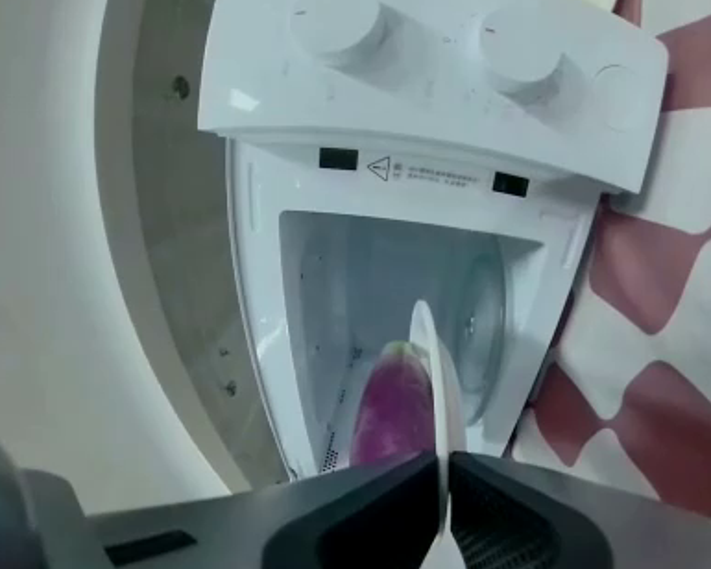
The camera is separated from the spot at 392,180 by 161 mm.
The camera sees the spot at 591,423 at a depth of 129 mm.
Measured from the camera, the spot at 584,139 is 100 mm away.
The estimated depth of the spot at 379,65 from the camera is 112 mm.
